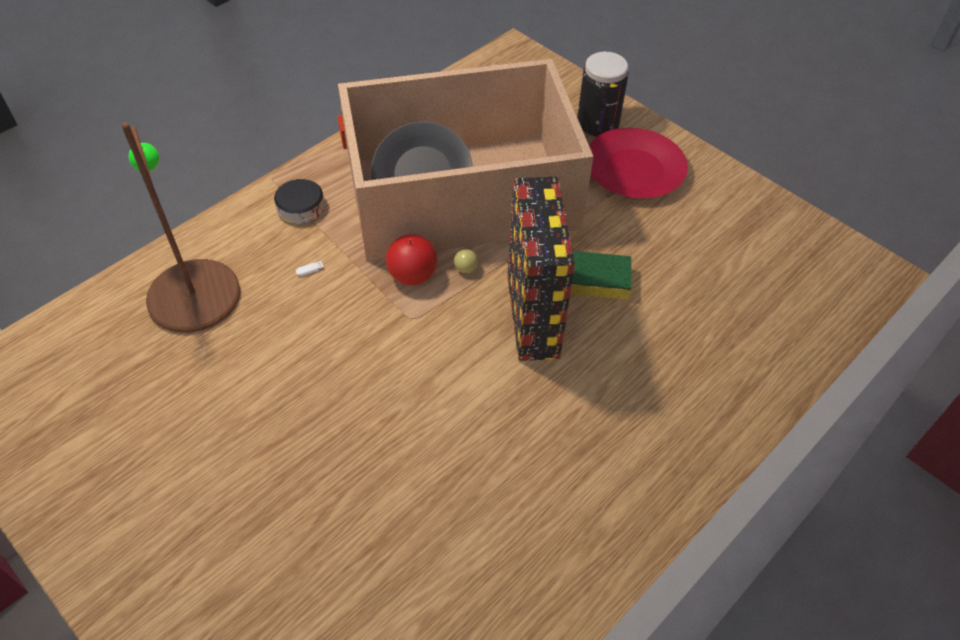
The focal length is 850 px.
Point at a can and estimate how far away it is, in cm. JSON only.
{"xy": [299, 201], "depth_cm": 148.3}
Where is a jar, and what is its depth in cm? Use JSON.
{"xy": [602, 93], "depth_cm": 156.2}
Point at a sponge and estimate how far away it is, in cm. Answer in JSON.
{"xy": [602, 275], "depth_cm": 139.8}
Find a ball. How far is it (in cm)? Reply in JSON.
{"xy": [465, 261], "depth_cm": 140.6}
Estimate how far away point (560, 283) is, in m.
1.185
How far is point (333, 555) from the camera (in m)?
1.138
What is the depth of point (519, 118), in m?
1.594
